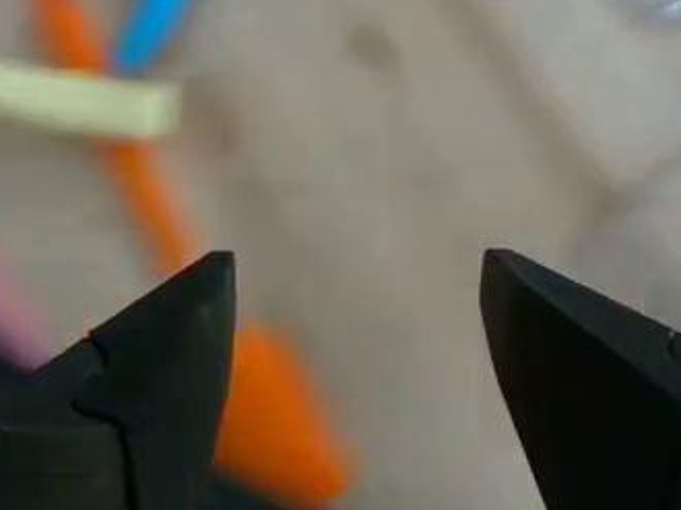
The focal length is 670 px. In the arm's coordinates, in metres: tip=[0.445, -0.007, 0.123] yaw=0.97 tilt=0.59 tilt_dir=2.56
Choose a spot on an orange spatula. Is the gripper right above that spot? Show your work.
Orange spatula: at (275, 420)
Where the gripper would land: (345, 315)
Offset right in the image ≈ -0.024 m
Offset up in the image ≈ -0.034 m
Image right, in the arm's axes = (cos(yaw), sin(yaw)) = (cos(0.97), sin(0.97)) = (0.565, 0.825)
Image up, in the arm's axes = (-sin(yaw), cos(yaw)) = (-0.825, 0.565)
Move = offset right · image right + offset up · image up = -0.024 · (0.565, 0.825) + (-0.034) · (-0.825, 0.565) = (0.014, -0.039) m
Target = tip + move = (0.445, -0.007) + (0.014, -0.039) = (0.459, -0.046) m
Length of the move = √(0.014² + (-0.039)²) = 0.041 m
Lined up (within 0.02 m)? 0.041 ≥ 0.02, so no
